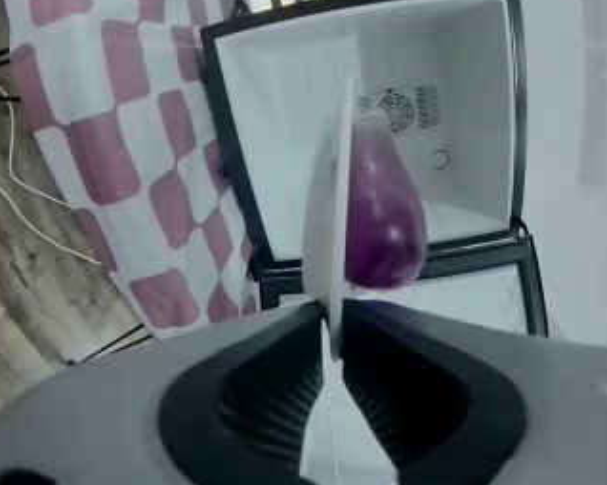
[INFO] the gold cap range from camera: Can't see any gold cap.
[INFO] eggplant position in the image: (382, 220)
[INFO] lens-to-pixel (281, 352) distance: 9.1 cm.
